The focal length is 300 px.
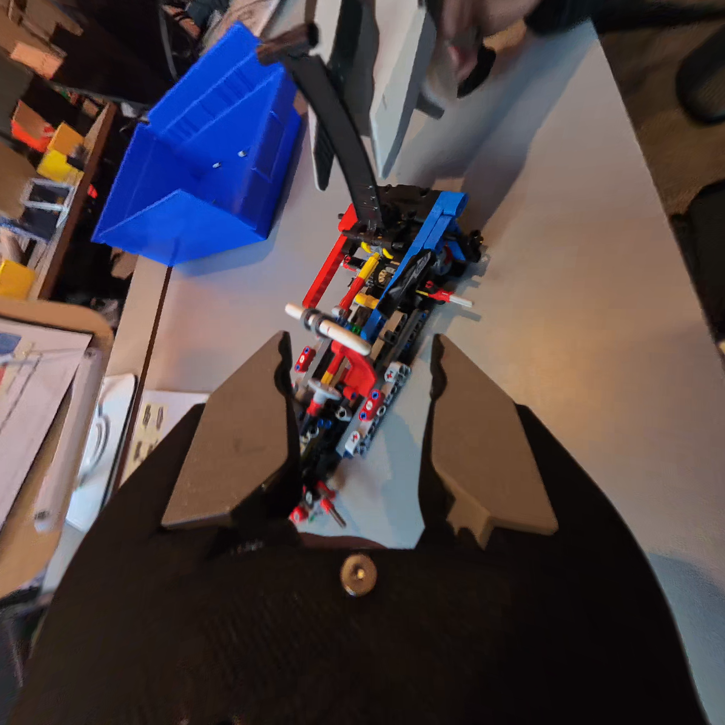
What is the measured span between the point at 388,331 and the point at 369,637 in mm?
169

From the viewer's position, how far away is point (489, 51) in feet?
0.709

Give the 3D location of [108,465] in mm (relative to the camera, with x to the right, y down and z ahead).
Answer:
(-366, 149, 439)

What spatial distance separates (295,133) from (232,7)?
11.23 inches

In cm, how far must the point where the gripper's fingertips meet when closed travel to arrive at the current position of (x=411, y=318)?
6.6

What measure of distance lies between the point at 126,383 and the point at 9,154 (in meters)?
1.776

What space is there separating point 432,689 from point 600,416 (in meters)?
0.159

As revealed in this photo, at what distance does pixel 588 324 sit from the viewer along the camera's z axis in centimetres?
16.6

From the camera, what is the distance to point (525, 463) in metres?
0.073

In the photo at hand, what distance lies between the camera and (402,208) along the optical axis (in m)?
0.200

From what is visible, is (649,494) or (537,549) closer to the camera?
(537,549)

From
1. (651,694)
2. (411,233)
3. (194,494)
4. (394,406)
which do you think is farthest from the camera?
(394,406)

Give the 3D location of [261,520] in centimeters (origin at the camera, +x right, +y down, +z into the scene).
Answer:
(-2.2, 3.5, 6.7)

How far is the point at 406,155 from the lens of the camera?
0.278 meters

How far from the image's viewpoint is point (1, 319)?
0.381 metres

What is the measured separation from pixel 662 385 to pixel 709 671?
0.359ft

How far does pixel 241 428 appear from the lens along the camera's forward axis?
0.269 ft

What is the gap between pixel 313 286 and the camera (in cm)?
22.5

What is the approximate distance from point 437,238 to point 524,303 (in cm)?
6.7

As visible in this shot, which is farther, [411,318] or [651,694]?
[411,318]

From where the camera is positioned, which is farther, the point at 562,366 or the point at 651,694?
the point at 562,366

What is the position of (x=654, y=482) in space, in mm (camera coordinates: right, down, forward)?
(130, 54, 136)

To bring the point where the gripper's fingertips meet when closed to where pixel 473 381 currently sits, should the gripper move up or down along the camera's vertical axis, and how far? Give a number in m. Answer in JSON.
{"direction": "down", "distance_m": 0.021}

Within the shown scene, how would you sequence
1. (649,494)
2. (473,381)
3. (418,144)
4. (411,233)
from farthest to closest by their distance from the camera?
(418,144) → (411,233) → (649,494) → (473,381)

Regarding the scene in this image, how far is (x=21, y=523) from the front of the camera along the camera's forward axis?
0.327 metres

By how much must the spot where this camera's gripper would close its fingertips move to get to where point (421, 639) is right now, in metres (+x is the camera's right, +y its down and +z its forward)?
(0.009, 0.054, -0.109)

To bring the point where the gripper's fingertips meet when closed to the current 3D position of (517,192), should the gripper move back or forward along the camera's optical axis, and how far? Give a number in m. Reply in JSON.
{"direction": "forward", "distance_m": 0.056}
